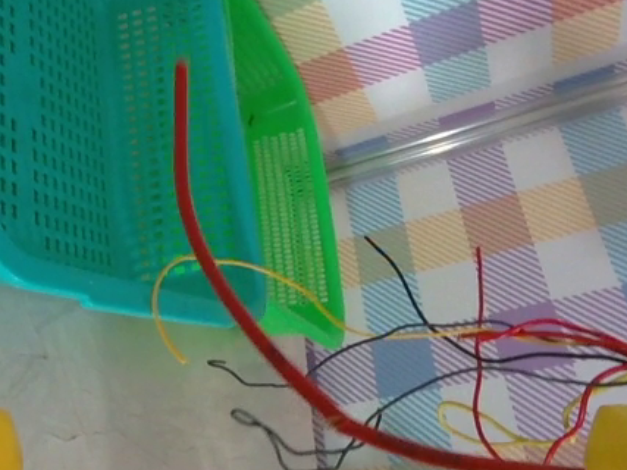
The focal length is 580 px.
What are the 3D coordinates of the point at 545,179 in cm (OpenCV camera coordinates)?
(34.9, -8.3, 87.4)

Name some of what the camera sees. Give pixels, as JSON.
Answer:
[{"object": "thick red cable", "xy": [278, 367]}]

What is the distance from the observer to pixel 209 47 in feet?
1.58

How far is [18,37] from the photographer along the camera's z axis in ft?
1.28

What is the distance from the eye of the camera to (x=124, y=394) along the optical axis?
0.41 metres

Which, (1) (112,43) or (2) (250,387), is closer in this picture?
(1) (112,43)

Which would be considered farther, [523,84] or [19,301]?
[523,84]

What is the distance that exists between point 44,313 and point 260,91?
0.47m

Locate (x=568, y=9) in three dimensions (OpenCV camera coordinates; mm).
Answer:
(329, -291, 741)

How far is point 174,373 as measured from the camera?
483 millimetres

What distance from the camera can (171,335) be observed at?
1.615 feet

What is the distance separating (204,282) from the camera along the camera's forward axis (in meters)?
0.43

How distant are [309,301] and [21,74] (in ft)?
1.28

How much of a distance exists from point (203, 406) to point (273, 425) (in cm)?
15.4

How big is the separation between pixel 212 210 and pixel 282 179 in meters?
0.30

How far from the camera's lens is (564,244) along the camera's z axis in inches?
32.57

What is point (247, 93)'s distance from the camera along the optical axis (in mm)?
749

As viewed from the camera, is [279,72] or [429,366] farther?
[429,366]
